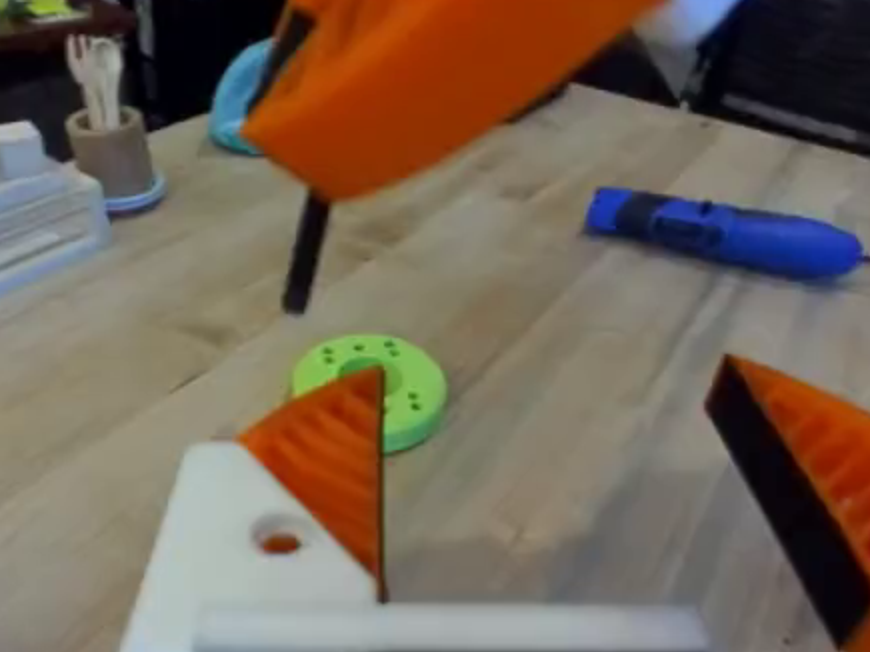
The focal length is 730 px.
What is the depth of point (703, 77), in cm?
168.5
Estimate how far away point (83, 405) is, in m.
0.41
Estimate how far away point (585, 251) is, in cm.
59.2
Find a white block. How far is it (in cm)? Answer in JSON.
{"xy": [19, 139], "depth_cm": 51.0}
